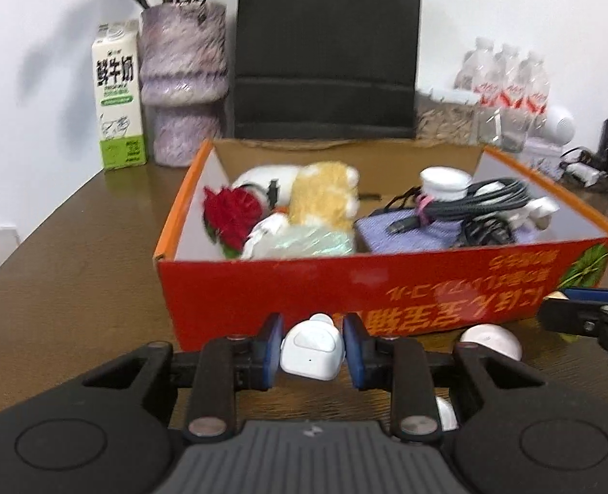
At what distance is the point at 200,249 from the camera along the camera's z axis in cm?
22.1

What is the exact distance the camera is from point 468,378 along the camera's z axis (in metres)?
0.077

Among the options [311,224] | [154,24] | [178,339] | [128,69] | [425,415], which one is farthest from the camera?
[128,69]

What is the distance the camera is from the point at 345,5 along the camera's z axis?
40.7 centimetres

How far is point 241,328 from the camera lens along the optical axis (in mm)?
190

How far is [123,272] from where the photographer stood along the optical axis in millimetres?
279

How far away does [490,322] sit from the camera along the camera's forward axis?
0.220m

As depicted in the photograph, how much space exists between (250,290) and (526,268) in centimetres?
16.7

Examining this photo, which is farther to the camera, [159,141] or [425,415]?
[159,141]

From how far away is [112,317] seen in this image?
0.760 feet

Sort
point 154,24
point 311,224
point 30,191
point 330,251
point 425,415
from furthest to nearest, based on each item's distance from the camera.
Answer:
1. point 30,191
2. point 154,24
3. point 311,224
4. point 330,251
5. point 425,415

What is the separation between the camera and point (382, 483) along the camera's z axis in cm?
4.6

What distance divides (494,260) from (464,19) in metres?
0.550

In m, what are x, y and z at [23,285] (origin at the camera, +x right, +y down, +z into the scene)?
(-0.253, 0.038, 0.251)

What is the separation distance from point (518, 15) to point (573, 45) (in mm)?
164

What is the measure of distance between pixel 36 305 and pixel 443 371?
29.4 cm

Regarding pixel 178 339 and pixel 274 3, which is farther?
pixel 274 3

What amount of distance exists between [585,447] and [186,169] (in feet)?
1.748

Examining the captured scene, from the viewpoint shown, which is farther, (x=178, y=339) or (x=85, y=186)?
(x=85, y=186)

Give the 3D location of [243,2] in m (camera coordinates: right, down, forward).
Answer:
(-0.083, -0.326, 0.398)

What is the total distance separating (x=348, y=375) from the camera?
195 mm

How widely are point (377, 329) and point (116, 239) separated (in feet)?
0.872

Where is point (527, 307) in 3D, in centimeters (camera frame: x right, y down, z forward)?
(15.9, 4.4, 21.9)
